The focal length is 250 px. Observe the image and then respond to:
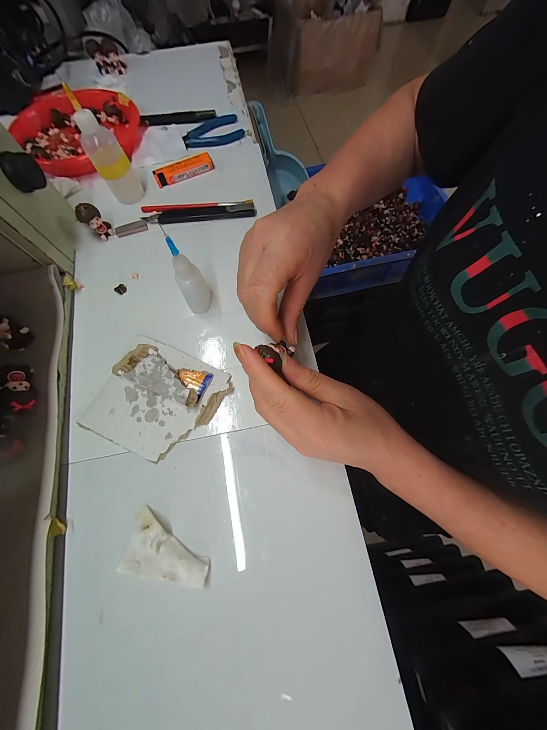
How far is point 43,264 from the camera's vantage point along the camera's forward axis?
0.270 meters

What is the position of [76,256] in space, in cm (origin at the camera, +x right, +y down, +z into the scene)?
(-24.0, -13.2, 30.8)

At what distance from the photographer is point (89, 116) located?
258 millimetres

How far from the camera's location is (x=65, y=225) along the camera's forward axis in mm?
303

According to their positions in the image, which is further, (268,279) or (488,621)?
(488,621)

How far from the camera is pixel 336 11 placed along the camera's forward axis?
1.281 meters

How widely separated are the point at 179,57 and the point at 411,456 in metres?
0.696

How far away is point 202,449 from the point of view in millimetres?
238

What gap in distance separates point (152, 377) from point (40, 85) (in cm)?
53.1

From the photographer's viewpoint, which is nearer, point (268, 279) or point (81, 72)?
point (268, 279)

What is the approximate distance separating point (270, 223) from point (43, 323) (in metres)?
0.261

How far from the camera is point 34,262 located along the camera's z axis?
26.4 cm

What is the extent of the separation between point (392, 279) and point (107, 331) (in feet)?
2.378

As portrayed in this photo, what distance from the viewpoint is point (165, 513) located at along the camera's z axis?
0.222 meters

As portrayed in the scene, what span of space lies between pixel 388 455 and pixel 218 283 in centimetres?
24.6

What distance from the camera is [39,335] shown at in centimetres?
26.1

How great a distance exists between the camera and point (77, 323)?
279 mm

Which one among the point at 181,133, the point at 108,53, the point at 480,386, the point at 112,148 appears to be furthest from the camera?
the point at 108,53

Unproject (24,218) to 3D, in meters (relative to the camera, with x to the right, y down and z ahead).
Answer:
(-0.242, -0.143, 0.246)

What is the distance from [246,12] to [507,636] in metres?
2.571

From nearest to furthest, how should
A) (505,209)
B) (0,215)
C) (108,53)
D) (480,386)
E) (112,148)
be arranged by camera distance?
(505,209)
(480,386)
(0,215)
(112,148)
(108,53)

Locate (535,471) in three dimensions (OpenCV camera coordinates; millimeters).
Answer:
(162, 66, 157)

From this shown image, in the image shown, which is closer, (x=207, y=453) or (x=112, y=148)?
(x=207, y=453)
